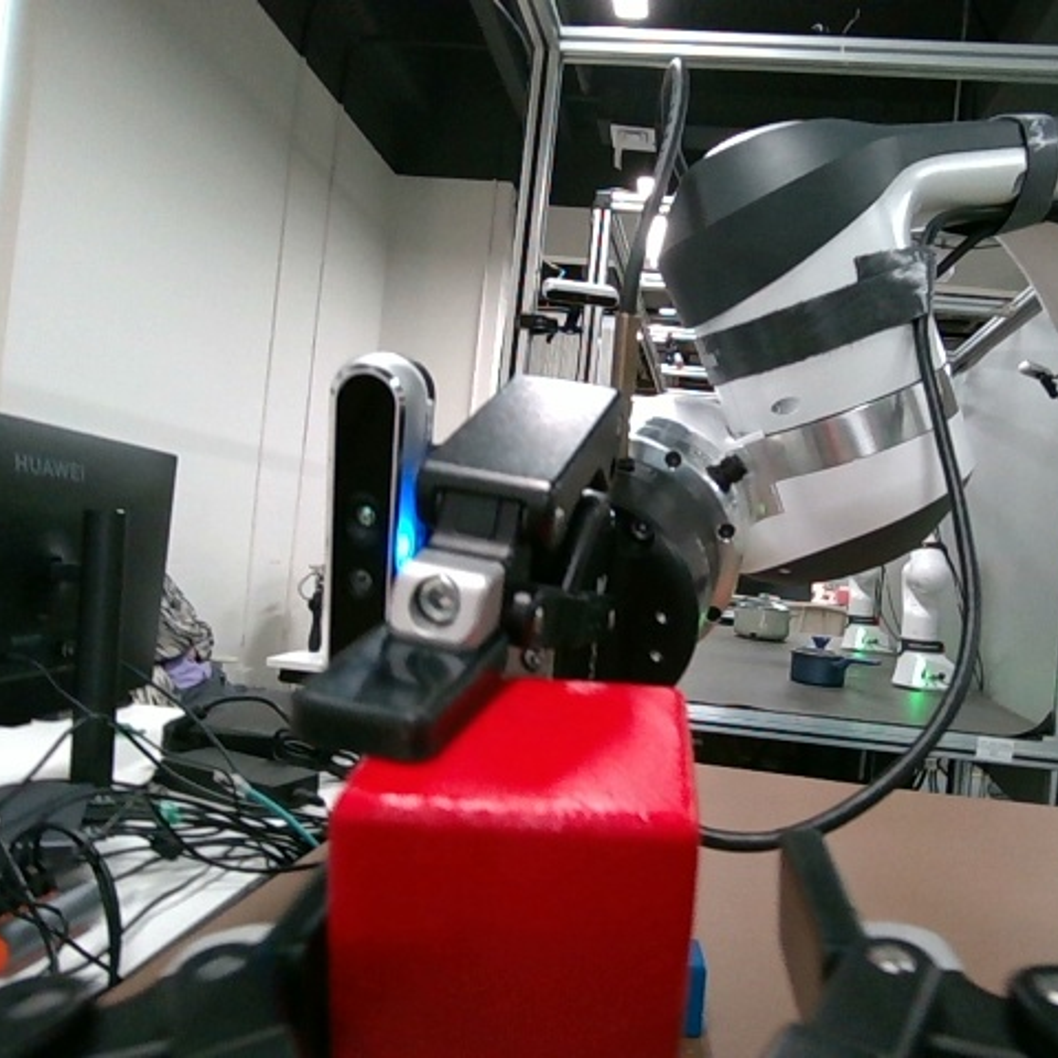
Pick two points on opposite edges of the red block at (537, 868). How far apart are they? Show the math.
Actual span ≈ 4.9 cm
Edges: (329, 868), (695, 868)
Apparent span = 695 − 329 = 366 px
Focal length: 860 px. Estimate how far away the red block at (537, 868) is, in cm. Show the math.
Distance = focal length × actual span / apparent span = 860 × 4.9 / 366 = 11.5 cm
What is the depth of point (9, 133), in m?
2.471
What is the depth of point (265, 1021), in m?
0.096
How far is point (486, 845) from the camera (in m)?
0.114
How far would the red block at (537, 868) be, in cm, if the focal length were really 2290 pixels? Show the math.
Distance = focal length × actual span / apparent span = 2290 × 4.9 / 366 = 30.7 cm
